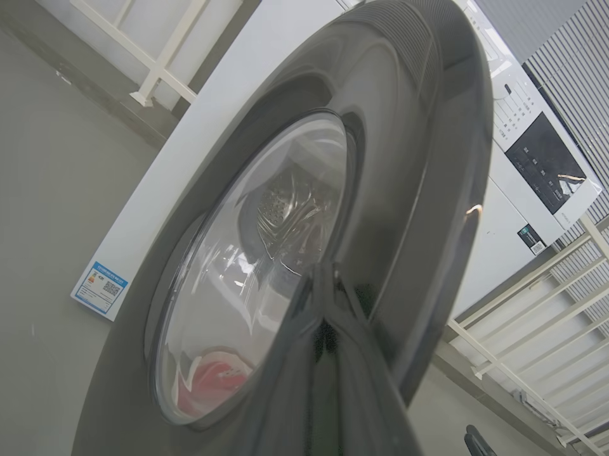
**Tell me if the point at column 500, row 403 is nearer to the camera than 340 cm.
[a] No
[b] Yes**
[b] Yes

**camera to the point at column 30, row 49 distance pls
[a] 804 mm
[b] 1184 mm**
[b] 1184 mm

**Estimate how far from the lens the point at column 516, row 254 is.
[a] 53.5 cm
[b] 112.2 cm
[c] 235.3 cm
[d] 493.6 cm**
[a] 53.5 cm

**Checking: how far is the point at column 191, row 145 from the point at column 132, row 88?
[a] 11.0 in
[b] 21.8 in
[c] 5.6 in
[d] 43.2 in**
[d] 43.2 in

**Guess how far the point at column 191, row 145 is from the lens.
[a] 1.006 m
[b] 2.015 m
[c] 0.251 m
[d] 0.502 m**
[d] 0.502 m

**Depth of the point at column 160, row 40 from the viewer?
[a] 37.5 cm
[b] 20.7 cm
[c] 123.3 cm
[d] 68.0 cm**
[c] 123.3 cm

